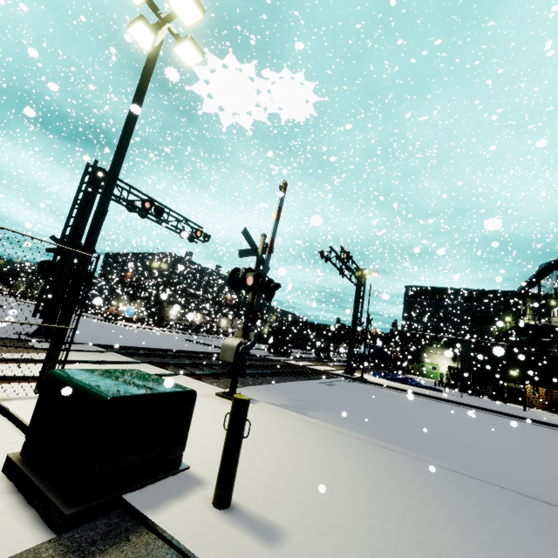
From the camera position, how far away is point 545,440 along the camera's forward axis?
11867 mm

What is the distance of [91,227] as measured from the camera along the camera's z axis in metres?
6.32

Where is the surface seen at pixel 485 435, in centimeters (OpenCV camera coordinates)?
(792, 601, 1072)

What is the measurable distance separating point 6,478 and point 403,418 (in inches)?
458

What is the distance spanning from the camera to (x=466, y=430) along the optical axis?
36.2 feet

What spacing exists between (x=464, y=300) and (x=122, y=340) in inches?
1875

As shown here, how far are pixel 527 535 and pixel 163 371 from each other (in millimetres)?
9824

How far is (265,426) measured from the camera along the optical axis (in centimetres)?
613

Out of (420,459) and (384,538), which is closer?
(384,538)

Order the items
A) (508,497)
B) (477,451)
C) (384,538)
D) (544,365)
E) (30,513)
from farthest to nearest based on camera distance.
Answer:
1. (544,365)
2. (477,451)
3. (508,497)
4. (384,538)
5. (30,513)

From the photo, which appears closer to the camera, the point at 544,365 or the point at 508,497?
the point at 508,497

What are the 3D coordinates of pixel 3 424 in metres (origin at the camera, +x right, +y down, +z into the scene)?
(-4.34, 2.29, 4.41)

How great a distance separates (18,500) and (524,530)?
6179 mm

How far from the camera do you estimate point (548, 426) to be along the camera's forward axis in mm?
15703

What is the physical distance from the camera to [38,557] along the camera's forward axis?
222cm

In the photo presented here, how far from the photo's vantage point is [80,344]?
1303cm

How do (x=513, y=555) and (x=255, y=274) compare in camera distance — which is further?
(x=255, y=274)

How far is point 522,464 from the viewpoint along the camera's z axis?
308 inches

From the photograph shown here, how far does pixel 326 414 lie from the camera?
9422 millimetres

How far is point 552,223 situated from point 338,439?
52.3ft

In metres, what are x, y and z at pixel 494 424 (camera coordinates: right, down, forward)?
(10.63, 7.15, 13.74)

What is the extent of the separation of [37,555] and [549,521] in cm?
643

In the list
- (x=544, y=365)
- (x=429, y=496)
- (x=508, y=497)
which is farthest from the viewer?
(x=544, y=365)
